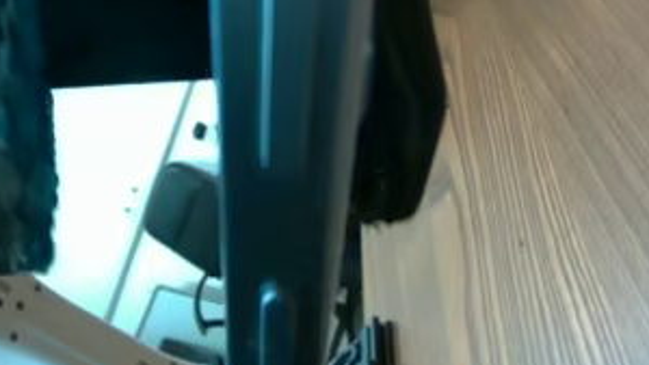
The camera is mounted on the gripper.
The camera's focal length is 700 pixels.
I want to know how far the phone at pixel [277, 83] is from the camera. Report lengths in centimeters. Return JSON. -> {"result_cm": 5.5}
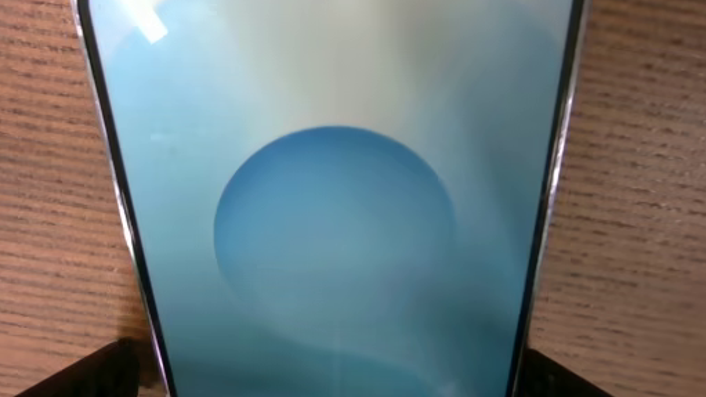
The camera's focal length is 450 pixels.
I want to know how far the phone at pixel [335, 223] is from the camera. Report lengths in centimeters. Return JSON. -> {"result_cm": 7.6}
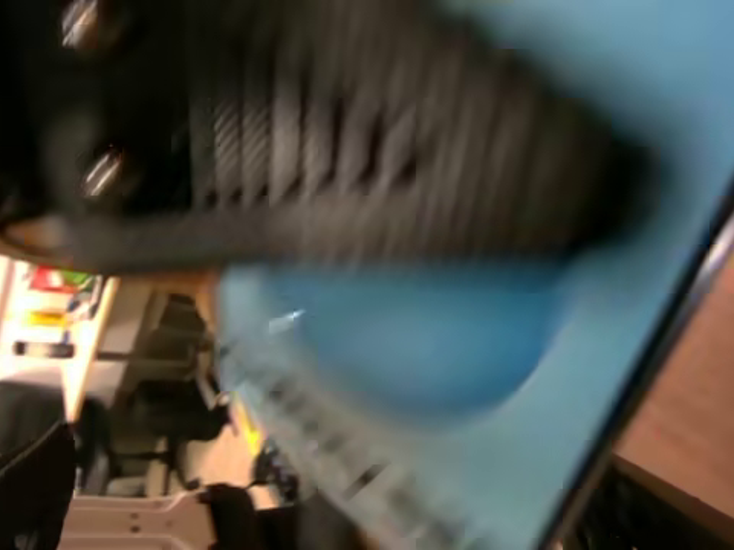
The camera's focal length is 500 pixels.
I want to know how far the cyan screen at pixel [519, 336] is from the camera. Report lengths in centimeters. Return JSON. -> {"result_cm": 5.4}
